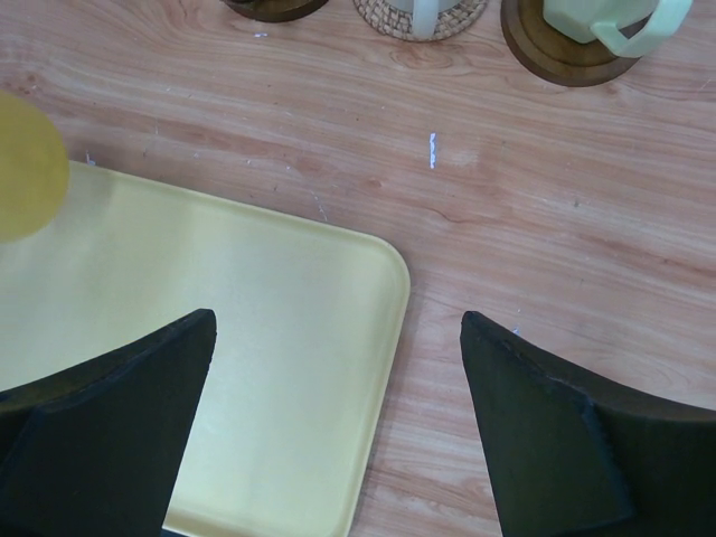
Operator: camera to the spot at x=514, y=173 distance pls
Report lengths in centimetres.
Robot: About 30.7 cm.
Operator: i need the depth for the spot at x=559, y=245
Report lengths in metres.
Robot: I'd estimate 0.300 m.
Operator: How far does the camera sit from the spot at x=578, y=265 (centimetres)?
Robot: Around 29.9 cm.
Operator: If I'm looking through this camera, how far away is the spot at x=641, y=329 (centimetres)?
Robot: The camera is 29.3 cm from the spot at x=641, y=329.
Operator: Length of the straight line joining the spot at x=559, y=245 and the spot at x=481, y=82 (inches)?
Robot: About 5.1 in, straight-line.
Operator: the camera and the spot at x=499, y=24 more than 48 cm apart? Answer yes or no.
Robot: no
